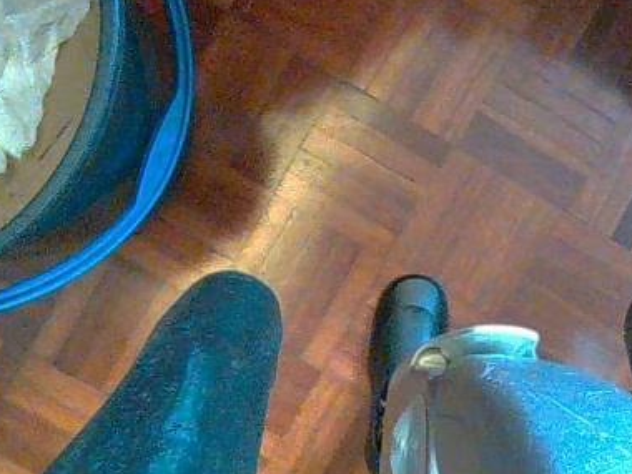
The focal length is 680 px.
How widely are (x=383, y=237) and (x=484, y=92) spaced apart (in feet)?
0.556

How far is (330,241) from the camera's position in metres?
0.647

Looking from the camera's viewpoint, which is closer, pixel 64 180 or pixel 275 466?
pixel 64 180

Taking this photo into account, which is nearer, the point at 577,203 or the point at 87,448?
the point at 87,448

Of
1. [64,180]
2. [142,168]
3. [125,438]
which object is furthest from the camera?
[142,168]

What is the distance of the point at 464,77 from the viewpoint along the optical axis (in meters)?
0.640

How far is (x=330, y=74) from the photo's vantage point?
0.650m

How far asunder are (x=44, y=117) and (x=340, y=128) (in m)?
0.252

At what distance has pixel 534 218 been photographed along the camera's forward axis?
632mm

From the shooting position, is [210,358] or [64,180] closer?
[210,358]

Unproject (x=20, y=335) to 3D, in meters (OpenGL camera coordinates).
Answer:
(-0.277, -0.094, -0.672)

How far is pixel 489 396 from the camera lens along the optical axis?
189mm

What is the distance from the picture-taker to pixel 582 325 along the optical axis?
624 mm

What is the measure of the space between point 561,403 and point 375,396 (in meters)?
0.463

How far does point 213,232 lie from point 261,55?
17.2 cm

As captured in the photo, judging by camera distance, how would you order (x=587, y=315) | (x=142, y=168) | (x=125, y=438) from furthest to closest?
(x=587, y=315)
(x=142, y=168)
(x=125, y=438)

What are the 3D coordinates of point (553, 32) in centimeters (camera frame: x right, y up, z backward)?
(22.6, 19.7, -63.4)

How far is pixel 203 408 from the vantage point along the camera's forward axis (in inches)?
2.66

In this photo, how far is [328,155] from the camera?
649 mm

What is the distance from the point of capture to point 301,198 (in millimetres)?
651

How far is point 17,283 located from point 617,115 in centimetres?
53.2

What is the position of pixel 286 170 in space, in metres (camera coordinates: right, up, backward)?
(-0.027, 0.062, -0.653)

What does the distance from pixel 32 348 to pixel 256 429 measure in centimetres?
64.7
